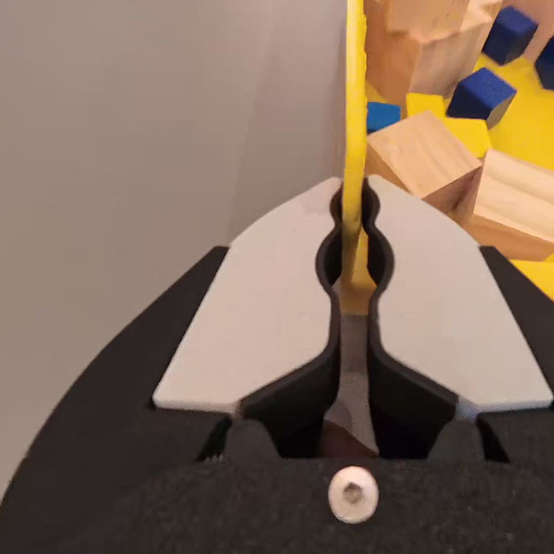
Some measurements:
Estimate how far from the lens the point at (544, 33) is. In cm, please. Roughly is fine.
22 centimeters.
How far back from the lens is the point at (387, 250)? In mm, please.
91 millimeters.
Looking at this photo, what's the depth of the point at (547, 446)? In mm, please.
55 millimeters.
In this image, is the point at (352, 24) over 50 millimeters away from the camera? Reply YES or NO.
YES.
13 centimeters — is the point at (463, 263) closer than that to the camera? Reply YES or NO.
YES.
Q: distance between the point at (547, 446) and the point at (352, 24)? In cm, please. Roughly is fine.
12 centimeters.
